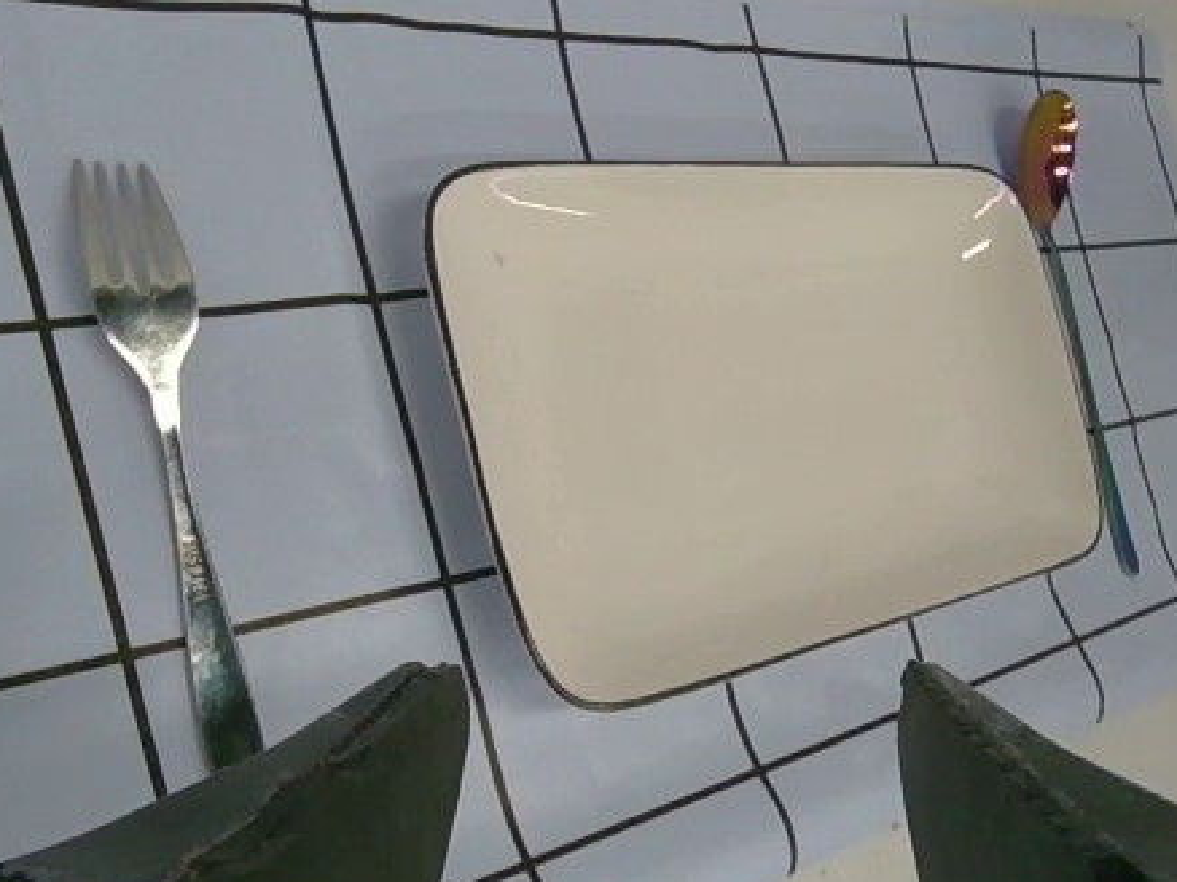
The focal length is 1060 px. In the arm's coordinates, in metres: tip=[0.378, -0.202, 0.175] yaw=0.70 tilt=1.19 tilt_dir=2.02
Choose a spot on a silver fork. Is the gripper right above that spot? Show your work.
Silver fork: at (133, 254)
Spot straight below the gripper: (366, 746)
Gap right in the picture: about -0.071 m
Gap up in the picture: about 0.117 m
Picture right, in the arm's axes = (cos(yaw), sin(yaw)) = (cos(0.70), sin(0.70)) = (0.765, 0.644)
Picture up, in the arm's axes = (-sin(yaw), cos(yaw)) = (-0.644, 0.765)
Move = gap right * picture right + gap up * picture up = -0.071 * (0.765, 0.644) + 0.117 * (-0.644, 0.765) = (-0.130, 0.044) m
Goal = tip + move = (0.378, -0.202) + (-0.130, 0.044) = (0.248, -0.158) m
Distance to move = sqrt((-0.130)^2 + 0.044^2) = 0.137 m
Lined up (within 0.02 m)? 0.137 >= 0.02, so no
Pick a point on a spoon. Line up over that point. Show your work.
Spoon: at (1054, 127)
Spot straight below the gripper: (366, 746)
Gap right in the picture: about 0.256 m
Gap up in the picture: about 0.265 m
Picture right, in the arm's axes = (cos(yaw), sin(yaw)) = (cos(0.70), sin(0.70)) = (0.765, 0.644)
Picture up, in the arm's axes = (-sin(yaw), cos(yaw)) = (-0.644, 0.765)
Move = gap right * picture right + gap up * picture up = 0.256 * (0.765, 0.644) + 0.265 * (-0.644, 0.765) = (0.025, 0.368) m
Goal = tip + move = (0.378, -0.202) + (0.025, 0.368) = (0.403, 0.166) m
Distance to move = sqrt(0.025^2 + 0.368^2) = 0.369 m
Lined up before moving (within 0.02 m)? 0.369 >= 0.02, so no
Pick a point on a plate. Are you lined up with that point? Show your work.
Plate: at (772, 410)
Spot straight below the gripper: (366, 746)
Gap right in the picture: about 0.123 m
Gap up in the picture: about 0.116 m
Picture right, in the arm's axes = (cos(yaw), sin(yaw)) = (cos(0.70), sin(0.70)) = (0.765, 0.644)
Picture up, in the arm's axes = (-sin(yaw), cos(yaw)) = (-0.644, 0.765)
Move = gap right * picture right + gap up * picture up = 0.123 * (0.765, 0.644) + 0.116 * (-0.644, 0.765) = (0.019, 0.168) m
Goal = tip + move = (0.378, -0.202) + (0.019, 0.168) = (0.397, -0.034) m
Distance to move = sqrt(0.019^2 + 0.168^2) = 0.169 m
Lined up (within 0.02 m)? 0.169 >= 0.02, so no
